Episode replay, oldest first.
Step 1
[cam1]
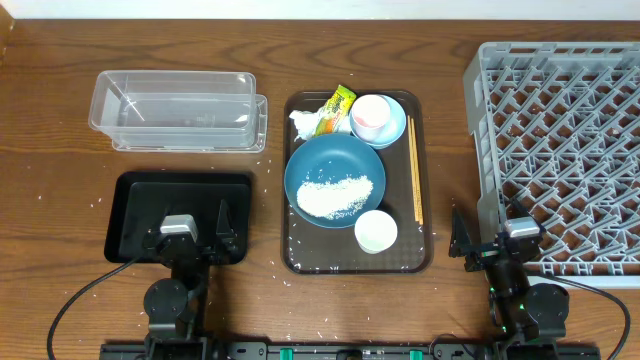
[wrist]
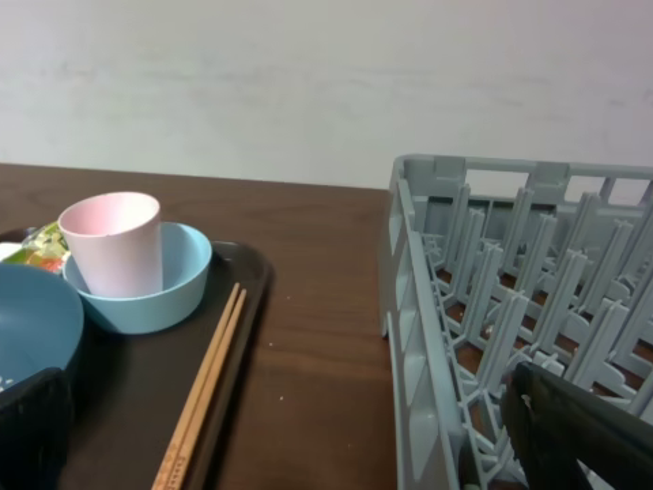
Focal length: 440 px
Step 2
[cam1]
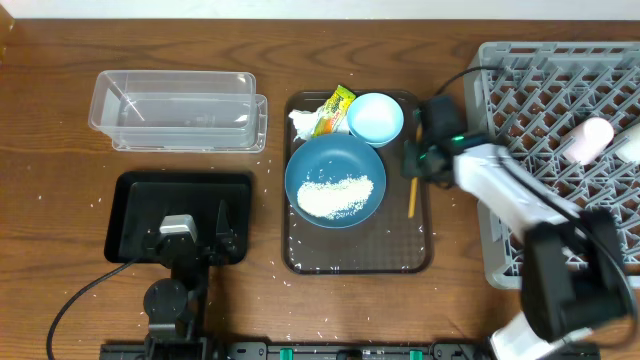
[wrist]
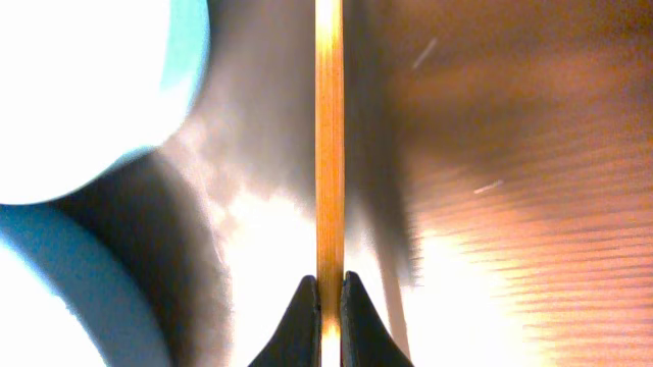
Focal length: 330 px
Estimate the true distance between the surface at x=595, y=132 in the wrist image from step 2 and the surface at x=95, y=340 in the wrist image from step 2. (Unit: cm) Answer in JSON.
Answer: {"result_cm": 18.0}
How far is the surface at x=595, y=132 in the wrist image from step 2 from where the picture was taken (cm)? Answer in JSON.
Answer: {"result_cm": 11.6}
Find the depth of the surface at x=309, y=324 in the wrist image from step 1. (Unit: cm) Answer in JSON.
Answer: {"result_cm": 37.2}
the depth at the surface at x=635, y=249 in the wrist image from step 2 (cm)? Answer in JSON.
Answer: {"result_cm": 11.9}
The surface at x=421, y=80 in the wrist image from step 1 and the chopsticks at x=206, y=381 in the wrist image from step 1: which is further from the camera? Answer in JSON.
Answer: {"result": "surface at x=421, y=80 in the wrist image from step 1"}
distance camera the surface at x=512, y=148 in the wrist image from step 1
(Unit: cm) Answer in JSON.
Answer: {"result_cm": 58.5}
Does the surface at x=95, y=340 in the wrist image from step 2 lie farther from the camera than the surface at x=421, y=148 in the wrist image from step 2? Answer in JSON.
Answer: {"result": false}
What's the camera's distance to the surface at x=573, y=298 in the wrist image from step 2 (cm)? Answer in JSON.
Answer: {"result_cm": 12.5}
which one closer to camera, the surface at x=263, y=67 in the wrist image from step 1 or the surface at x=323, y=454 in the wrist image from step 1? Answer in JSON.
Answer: {"result": "surface at x=323, y=454 in the wrist image from step 1"}
